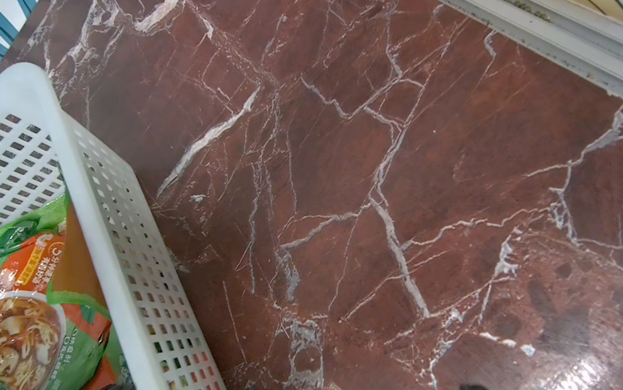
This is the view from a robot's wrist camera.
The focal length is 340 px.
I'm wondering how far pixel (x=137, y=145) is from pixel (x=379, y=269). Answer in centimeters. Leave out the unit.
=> 25.0
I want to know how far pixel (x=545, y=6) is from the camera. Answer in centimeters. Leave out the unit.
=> 27.3
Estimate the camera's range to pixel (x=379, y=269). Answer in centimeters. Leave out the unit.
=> 23.1
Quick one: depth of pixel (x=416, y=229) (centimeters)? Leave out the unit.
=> 22.8
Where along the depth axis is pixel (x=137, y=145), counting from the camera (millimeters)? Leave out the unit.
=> 320
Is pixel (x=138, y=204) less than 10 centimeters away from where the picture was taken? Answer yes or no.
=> No.
